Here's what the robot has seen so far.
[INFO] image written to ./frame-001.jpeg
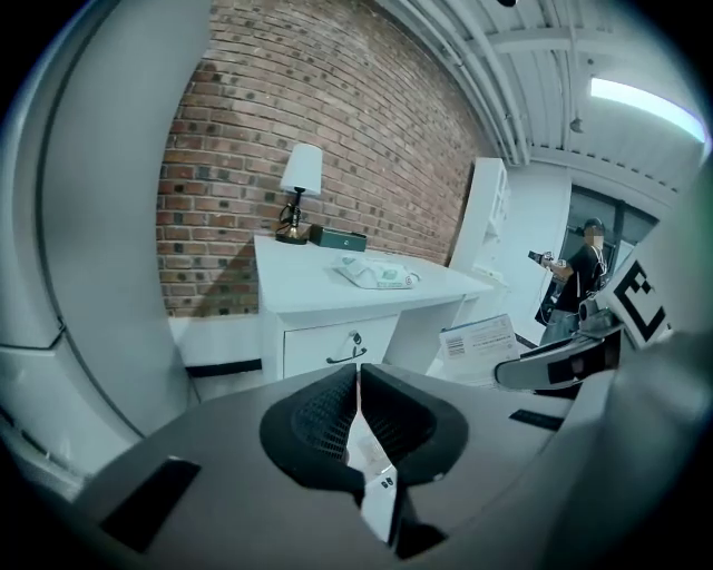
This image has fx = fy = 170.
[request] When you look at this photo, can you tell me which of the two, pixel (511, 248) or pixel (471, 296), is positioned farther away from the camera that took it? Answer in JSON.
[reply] {"estimate": "pixel (511, 248)"}
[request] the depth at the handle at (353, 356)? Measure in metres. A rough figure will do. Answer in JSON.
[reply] {"estimate_m": 0.42}
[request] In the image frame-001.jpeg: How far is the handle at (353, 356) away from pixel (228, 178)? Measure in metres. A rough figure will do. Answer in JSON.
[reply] {"estimate_m": 0.81}
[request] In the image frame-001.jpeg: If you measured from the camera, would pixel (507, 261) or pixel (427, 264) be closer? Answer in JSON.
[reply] {"estimate": "pixel (427, 264)"}
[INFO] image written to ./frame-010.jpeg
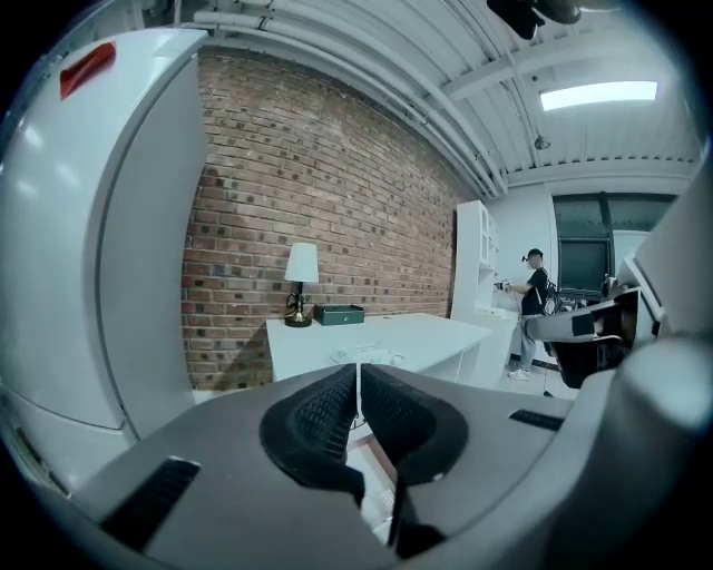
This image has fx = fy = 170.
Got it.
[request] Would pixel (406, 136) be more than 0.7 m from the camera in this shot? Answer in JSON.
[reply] {"estimate": true}
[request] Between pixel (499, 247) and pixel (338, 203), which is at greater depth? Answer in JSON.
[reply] {"estimate": "pixel (499, 247)"}
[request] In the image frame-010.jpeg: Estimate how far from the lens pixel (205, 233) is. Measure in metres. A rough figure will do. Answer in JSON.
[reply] {"estimate_m": 0.63}
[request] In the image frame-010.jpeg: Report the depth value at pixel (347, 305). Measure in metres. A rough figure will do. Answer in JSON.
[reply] {"estimate_m": 1.08}
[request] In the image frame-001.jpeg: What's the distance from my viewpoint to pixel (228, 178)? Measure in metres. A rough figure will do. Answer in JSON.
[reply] {"estimate_m": 0.53}
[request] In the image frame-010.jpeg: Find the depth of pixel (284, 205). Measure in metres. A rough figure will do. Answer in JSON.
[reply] {"estimate_m": 0.83}
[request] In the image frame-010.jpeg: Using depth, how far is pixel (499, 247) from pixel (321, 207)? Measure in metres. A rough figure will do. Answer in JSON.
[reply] {"estimate_m": 2.98}
